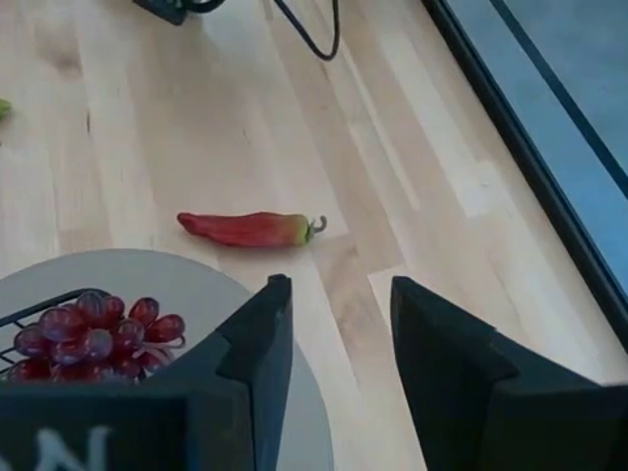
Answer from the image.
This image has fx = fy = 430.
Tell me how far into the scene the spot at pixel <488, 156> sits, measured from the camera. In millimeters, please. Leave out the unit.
528
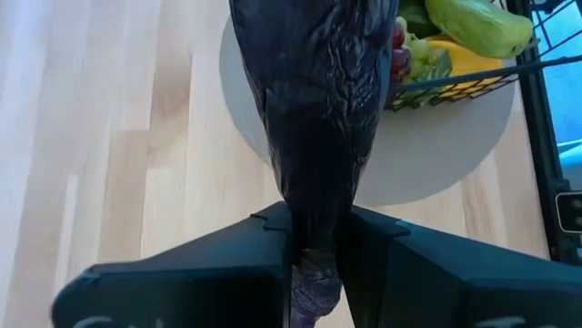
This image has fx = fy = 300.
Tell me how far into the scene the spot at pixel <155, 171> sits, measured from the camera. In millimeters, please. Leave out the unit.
357
